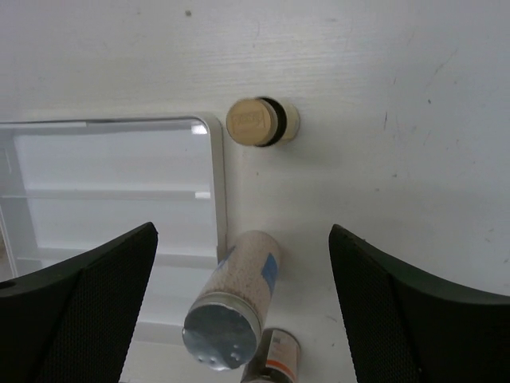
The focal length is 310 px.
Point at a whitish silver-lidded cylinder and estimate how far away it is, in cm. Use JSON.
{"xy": [224, 323], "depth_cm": 22.1}
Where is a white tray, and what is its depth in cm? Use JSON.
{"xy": [82, 181], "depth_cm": 37.9}
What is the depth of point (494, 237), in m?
0.313
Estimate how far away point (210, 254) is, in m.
0.374
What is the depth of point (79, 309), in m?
0.086
